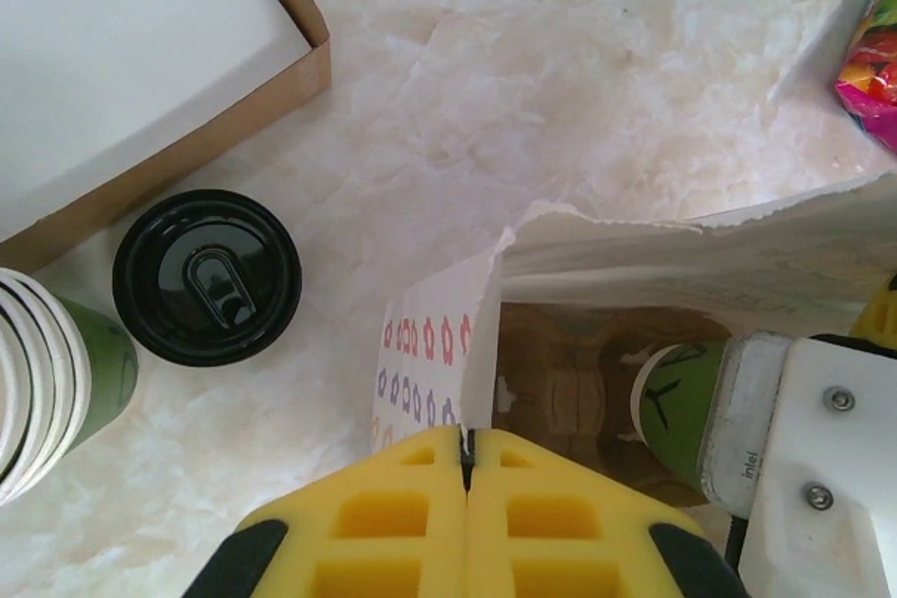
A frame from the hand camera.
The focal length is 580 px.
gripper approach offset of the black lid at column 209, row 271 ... 20.1 cm
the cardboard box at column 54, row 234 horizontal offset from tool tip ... left by 20.2 cm
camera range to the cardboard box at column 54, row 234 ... 28.1 cm
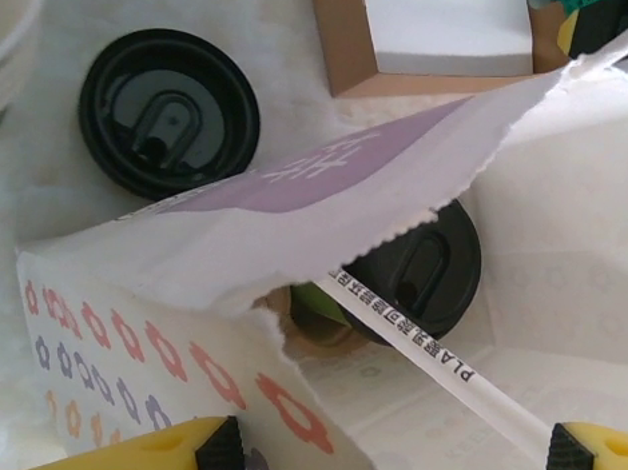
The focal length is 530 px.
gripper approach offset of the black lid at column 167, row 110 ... 22.2 cm
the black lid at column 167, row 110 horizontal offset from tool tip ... left by 12.6 cm
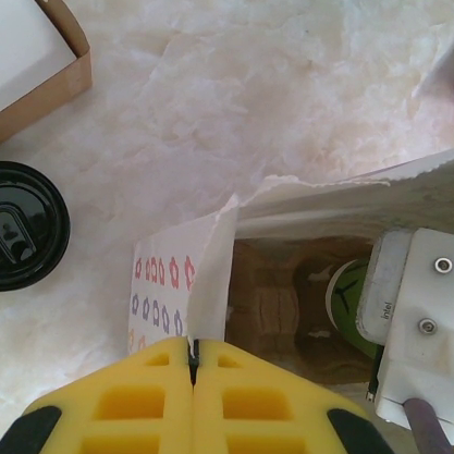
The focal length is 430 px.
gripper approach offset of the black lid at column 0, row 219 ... 20.3 cm
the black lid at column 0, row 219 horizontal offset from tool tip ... left by 14.0 cm
